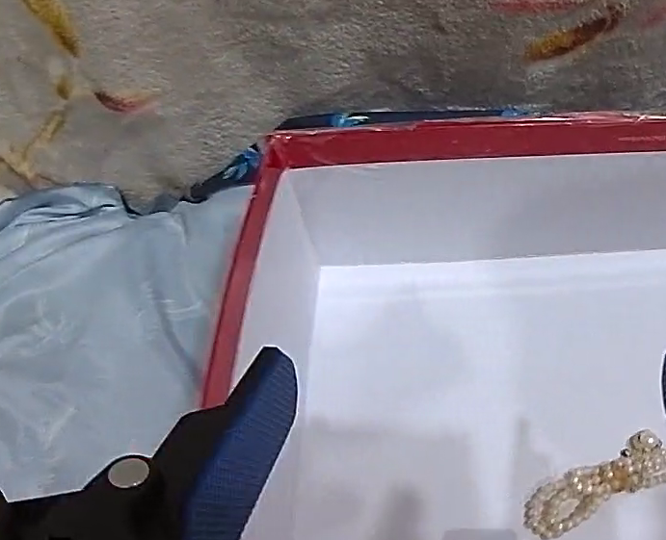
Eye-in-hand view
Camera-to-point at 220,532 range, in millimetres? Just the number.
86
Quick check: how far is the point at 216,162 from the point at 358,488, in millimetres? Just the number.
220
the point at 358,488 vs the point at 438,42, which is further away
point at 438,42
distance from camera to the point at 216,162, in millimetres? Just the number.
368
